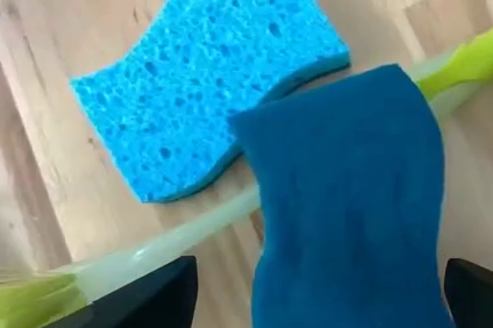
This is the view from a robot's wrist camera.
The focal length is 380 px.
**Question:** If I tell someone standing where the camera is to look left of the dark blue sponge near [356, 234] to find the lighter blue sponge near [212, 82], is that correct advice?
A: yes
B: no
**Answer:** A

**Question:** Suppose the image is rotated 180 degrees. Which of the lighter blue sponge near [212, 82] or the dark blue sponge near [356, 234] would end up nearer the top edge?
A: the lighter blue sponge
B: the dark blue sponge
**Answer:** B

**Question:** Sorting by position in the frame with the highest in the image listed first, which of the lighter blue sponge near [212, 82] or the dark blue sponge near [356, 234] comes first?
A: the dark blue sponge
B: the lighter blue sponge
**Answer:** B

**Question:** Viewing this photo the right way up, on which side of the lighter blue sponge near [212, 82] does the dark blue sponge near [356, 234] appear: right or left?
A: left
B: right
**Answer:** B

